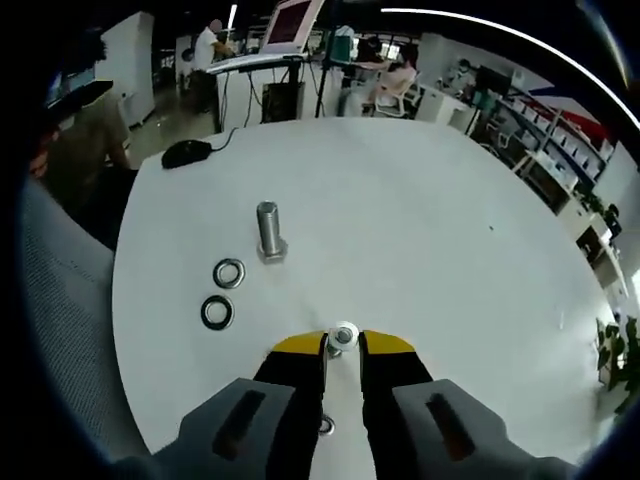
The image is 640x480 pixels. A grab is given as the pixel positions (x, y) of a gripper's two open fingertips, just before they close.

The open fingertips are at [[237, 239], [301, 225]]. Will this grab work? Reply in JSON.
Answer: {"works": true}

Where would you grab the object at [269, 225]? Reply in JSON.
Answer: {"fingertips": [[237, 231], [303, 232]]}

